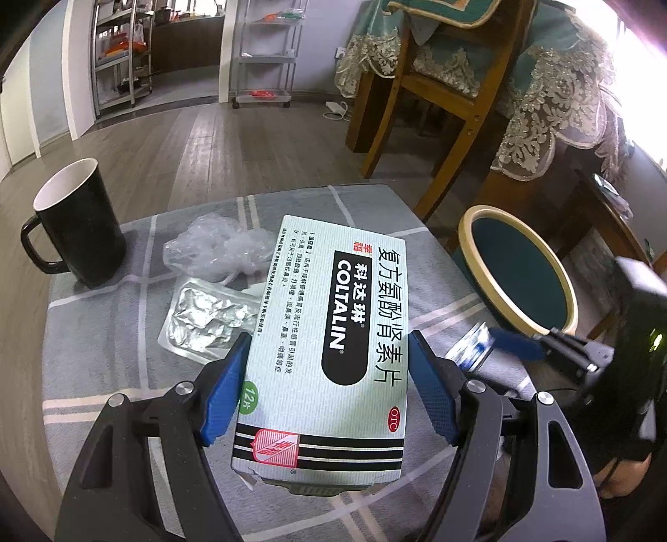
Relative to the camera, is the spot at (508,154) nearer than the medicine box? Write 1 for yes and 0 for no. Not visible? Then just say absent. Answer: 0
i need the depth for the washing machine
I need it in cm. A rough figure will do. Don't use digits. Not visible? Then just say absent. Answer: absent
